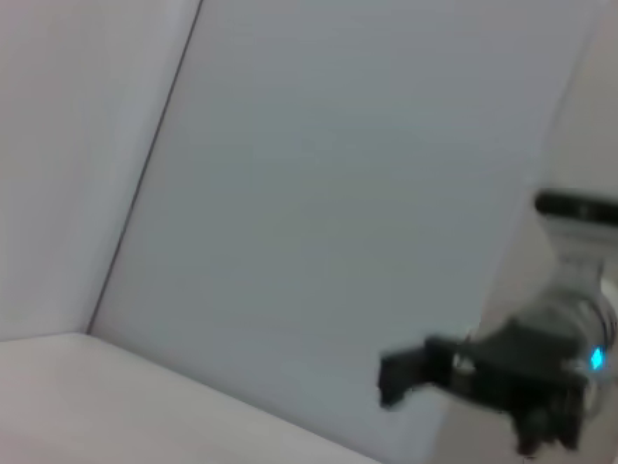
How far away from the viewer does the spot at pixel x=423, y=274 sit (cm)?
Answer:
88.9
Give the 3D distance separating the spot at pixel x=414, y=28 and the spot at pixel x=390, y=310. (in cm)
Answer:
29.4
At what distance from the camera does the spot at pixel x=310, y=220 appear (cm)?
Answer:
91.3
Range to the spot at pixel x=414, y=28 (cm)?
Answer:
89.9
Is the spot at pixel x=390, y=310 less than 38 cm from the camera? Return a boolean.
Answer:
False
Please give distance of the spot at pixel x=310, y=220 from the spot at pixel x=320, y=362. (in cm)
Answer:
15.2
